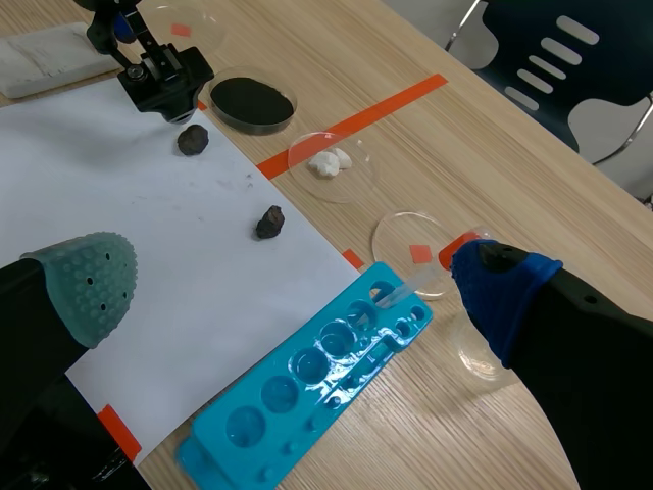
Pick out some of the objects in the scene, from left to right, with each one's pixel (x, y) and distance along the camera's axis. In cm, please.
1. clear petri dish: [184, 25], 44.9 cm
2. dark rock: [192, 141], 34.7 cm
3. white paper sheet: [229, 268], 31.0 cm
4. black powder: [246, 101], 40.8 cm
5. clear petri dish: [250, 100], 41.1 cm
6. blue test tube rack: [253, 435], 24.2 cm
7. dark rock: [269, 226], 32.5 cm
8. white stone: [325, 164], 38.2 cm
9. white stone: [345, 161], 39.8 cm
10. clear petri dish: [354, 184], 39.5 cm
11. clear petri dish: [407, 241], 37.6 cm
12. clear petri dish: [470, 346], 33.2 cm
13. black chair: [552, 56], 98.9 cm

